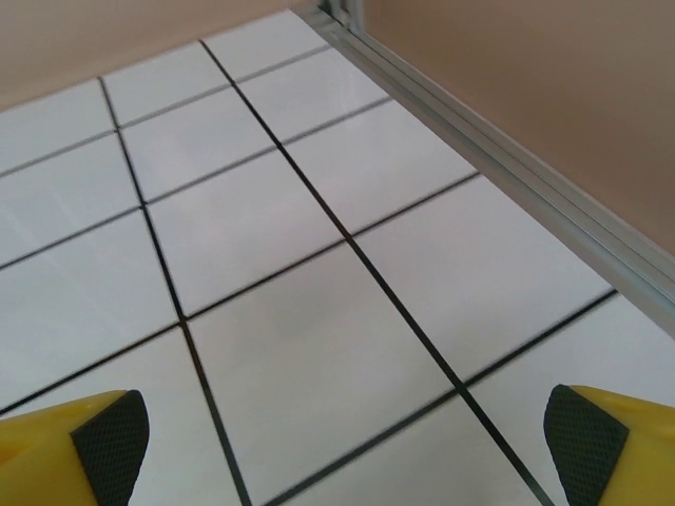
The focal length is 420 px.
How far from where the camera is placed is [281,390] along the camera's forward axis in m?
0.190

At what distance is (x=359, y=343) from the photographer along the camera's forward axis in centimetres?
20.0

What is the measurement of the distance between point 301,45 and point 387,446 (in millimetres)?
343

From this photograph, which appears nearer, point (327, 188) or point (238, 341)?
point (238, 341)

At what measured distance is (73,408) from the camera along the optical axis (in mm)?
81

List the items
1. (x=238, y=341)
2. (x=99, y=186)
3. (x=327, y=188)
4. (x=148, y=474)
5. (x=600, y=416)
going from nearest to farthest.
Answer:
(x=600, y=416), (x=148, y=474), (x=238, y=341), (x=327, y=188), (x=99, y=186)

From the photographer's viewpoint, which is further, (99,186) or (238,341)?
(99,186)

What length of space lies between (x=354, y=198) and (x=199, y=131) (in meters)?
0.144

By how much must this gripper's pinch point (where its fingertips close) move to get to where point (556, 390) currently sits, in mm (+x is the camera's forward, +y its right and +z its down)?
(-4, 45, -6)

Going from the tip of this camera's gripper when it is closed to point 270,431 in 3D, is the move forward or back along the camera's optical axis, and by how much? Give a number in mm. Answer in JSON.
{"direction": "forward", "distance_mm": 87}

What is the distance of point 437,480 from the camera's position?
0.162 metres

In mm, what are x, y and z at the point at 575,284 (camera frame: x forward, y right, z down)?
(205, 118, 13)

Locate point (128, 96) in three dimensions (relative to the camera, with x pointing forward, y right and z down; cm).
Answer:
(35.9, -18.2, -14.0)

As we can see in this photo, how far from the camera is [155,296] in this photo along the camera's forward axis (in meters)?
0.230

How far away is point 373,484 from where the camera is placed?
164 mm

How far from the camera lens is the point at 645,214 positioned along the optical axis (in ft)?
0.727

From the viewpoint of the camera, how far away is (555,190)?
0.793ft

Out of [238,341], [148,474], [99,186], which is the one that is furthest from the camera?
[99,186]

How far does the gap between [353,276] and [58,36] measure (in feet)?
1.203

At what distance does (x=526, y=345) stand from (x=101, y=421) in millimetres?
173

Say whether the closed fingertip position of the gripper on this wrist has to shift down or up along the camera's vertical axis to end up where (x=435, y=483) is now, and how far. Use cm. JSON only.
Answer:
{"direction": "down", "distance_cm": 5.4}

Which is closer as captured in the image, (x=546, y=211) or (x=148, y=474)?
(x=148, y=474)

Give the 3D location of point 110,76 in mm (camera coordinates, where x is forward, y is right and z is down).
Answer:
(384, -211, -169)

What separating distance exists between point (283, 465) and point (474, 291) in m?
0.121

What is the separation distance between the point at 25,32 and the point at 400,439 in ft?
1.464

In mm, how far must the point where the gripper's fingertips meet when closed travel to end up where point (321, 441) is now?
94

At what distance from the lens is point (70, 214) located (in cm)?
27.8
